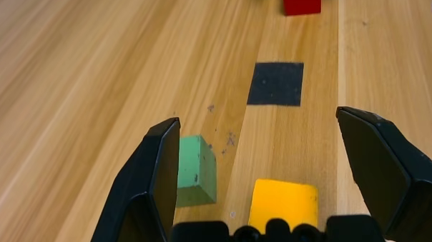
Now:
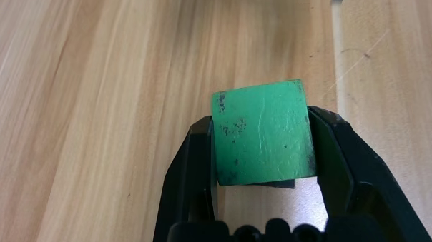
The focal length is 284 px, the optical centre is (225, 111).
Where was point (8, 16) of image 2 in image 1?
[110, 15]
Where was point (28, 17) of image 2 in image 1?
[122, 15]
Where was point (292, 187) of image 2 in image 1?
[299, 104]
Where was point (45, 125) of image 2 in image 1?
[122, 72]
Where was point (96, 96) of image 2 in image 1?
[159, 55]
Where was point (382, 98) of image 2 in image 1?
[375, 47]
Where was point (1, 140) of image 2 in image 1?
[91, 81]
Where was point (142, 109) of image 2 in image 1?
[191, 61]
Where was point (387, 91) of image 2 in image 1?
[379, 42]
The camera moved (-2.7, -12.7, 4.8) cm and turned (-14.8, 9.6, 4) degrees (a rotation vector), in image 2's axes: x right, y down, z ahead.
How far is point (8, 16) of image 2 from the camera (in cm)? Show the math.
Match in image 1: (110, 15)
Lens distortion: small
Corrected for the turn = (110, 15) rotated by (14.8, -9.6, -4) degrees = (17, -79)
Parallax in y = -79 - 16 = -95 px
Pixels from centre = -79 - 111 = -190 px
Depth = (focal length · move down - pixels from centre · move ahead) / parallax = (284 · (-12.7) - (-190) · 4.8) / (-95) = (-3606.8 - (-912)) / (-95) = -2694.8 / (-95) = 28.4 cm
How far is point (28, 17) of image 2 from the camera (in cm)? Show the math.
Match in image 1: (122, 15)
Lens distortion: small
Corrected for the turn = (122, 15) rotated by (14.8, -9.6, -4) degrees = (33, -79)
Parallax in y = -79 - 17 = -96 px
Pixels from centre = -79 - 111 = -190 px
Depth = (focal length · move down - pixels from centre · move ahead) / parallax = (284 · (-12.7) - (-190) · 4.8) / (-96) = (-3606.8 - (-912)) / (-96) = -2694.8 / (-96) = 28.1 cm
